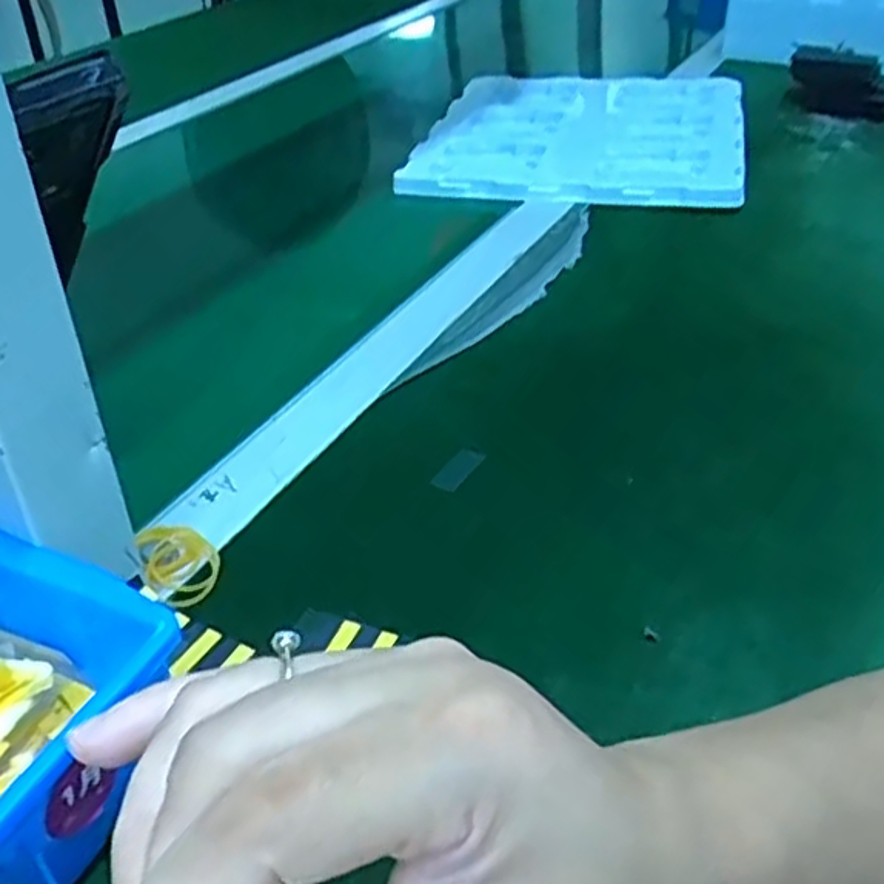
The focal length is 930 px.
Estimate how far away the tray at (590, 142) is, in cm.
83.8
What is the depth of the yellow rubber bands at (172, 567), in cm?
41.2
